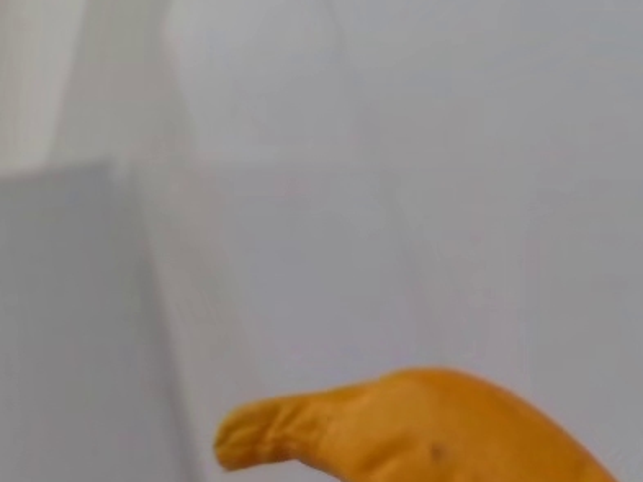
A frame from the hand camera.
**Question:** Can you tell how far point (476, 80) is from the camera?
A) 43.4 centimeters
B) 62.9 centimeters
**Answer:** B

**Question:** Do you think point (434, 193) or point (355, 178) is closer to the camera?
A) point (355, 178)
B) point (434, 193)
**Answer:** B

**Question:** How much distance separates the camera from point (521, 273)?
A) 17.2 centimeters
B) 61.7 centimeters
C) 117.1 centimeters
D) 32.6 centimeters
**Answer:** B

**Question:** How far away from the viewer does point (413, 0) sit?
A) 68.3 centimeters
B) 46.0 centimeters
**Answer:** A

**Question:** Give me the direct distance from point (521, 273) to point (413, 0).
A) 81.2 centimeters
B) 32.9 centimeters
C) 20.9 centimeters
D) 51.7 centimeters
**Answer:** C

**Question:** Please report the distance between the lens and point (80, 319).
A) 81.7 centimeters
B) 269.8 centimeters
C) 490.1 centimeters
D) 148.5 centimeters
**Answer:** D

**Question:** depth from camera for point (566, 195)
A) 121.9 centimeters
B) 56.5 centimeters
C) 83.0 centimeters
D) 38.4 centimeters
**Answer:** B

